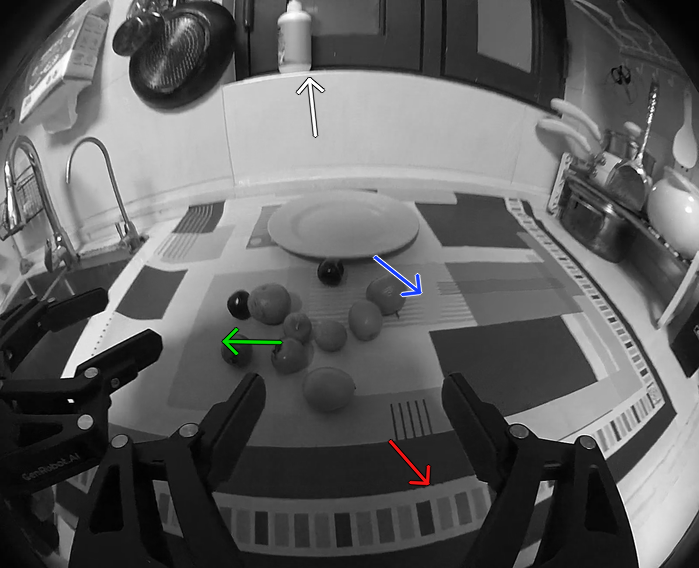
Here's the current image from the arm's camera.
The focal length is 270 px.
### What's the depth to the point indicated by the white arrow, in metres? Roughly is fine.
0.34 m.

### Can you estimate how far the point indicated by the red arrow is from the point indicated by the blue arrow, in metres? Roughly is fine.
0.20 m.

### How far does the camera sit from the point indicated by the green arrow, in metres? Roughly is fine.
0.21 m.

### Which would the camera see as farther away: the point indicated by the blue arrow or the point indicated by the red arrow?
The point indicated by the blue arrow.

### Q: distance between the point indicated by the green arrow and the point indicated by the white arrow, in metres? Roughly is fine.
0.43 m.

